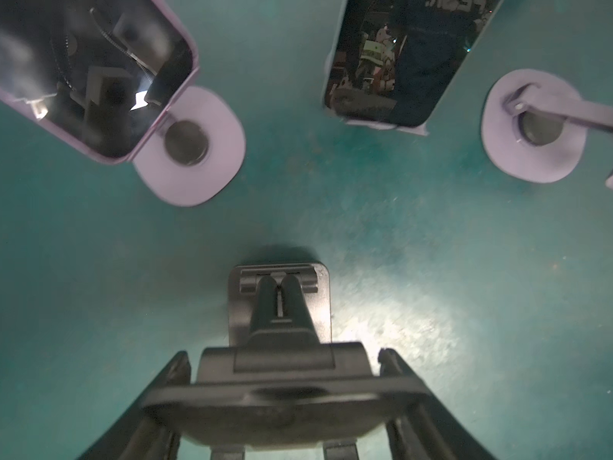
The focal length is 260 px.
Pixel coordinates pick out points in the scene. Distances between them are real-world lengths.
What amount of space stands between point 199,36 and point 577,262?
0.339 m

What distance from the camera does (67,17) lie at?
89 millimetres

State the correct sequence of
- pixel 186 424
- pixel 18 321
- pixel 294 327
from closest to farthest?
pixel 186 424
pixel 294 327
pixel 18 321

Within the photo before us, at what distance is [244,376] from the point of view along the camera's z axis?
0.061m

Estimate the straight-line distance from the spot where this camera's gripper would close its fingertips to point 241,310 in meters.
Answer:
0.075

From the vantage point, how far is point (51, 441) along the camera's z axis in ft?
0.565

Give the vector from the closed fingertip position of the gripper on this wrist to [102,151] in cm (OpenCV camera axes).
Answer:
(-8.6, -8.2, 1.6)

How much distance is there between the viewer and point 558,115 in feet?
0.651

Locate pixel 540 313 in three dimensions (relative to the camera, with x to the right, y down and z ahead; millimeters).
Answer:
(175, 59, 218)

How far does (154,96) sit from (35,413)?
230 mm

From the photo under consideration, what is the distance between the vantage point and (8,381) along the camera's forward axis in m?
0.169

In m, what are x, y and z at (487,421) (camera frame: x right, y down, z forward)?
(0.132, 0.131, 0.211)

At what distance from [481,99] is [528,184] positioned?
72 millimetres

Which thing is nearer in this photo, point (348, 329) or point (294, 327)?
point (294, 327)

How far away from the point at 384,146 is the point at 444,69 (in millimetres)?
65

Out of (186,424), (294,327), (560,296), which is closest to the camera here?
(186,424)

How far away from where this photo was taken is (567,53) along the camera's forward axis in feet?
0.749

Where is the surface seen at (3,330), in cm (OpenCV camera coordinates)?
(-22.5, 7.0, 17.0)

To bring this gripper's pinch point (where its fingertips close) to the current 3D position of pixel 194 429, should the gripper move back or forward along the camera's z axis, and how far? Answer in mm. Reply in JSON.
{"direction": "back", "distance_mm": 29}

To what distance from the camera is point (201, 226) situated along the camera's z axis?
0.621 ft

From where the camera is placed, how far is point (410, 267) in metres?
0.207

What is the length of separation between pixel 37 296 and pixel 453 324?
1.026 feet

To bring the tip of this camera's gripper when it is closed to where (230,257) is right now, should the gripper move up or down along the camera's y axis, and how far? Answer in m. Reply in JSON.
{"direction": "up", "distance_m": 0.028}

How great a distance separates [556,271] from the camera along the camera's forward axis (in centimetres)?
22.1

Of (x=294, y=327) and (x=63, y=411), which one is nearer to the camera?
(x=294, y=327)

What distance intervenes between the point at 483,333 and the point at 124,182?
294 millimetres

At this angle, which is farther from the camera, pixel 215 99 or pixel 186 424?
pixel 215 99
